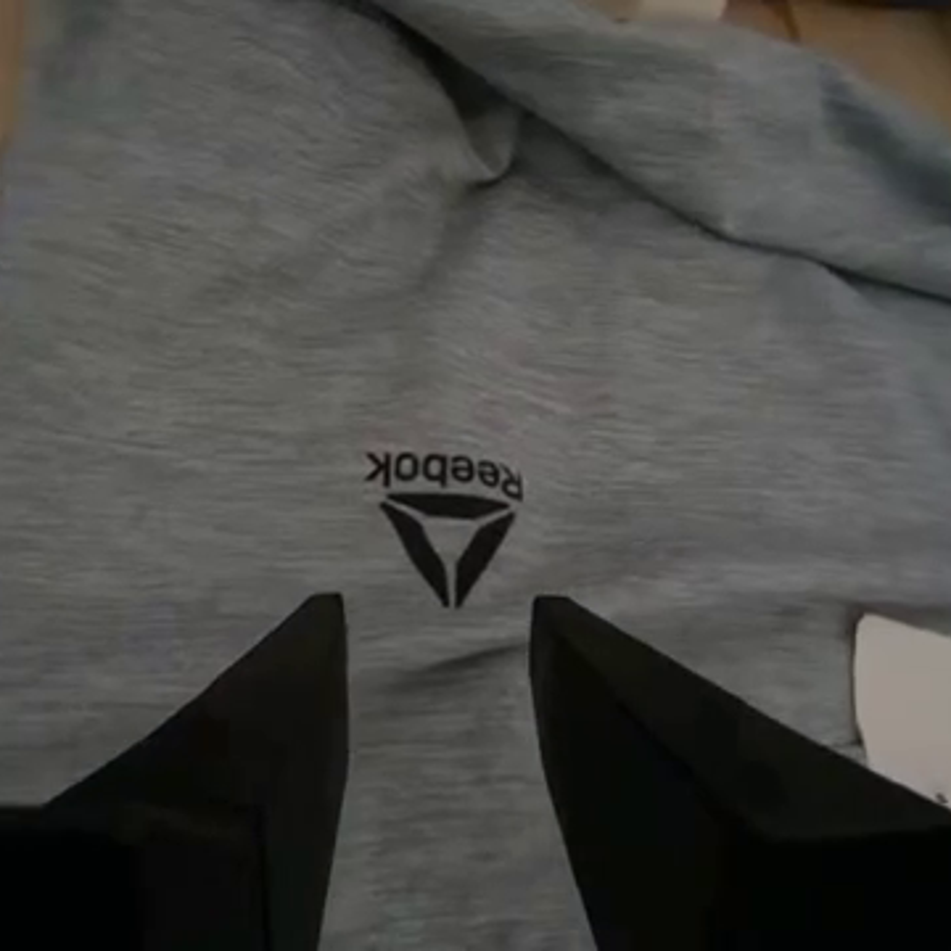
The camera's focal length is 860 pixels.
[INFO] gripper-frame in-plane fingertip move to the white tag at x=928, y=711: Right by 0.14 m and down by 0.08 m.
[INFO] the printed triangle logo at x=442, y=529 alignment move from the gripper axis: Right by 0.01 m and down by 0.03 m.
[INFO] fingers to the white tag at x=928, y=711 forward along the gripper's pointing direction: 0.09 m.
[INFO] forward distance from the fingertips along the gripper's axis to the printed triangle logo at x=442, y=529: 0.10 m.
